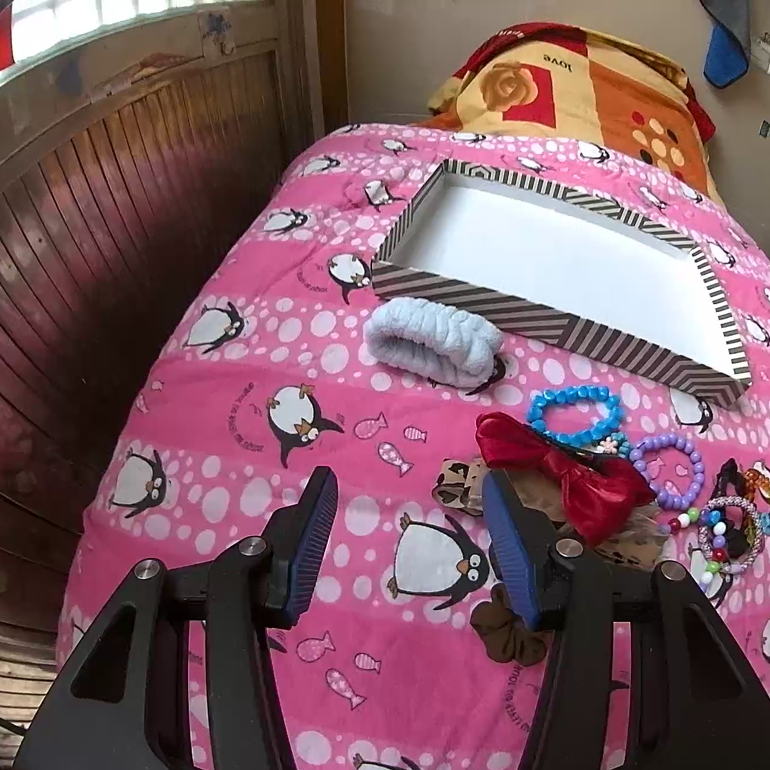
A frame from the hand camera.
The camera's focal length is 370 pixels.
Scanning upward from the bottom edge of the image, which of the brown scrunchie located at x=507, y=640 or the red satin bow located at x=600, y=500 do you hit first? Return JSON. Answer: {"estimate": "the brown scrunchie"}
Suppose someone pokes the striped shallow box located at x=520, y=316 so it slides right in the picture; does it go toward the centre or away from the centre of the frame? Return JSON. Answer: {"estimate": "away from the centre"}
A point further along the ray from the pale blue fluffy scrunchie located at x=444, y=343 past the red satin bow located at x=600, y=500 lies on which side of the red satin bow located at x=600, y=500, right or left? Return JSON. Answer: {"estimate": "right"}
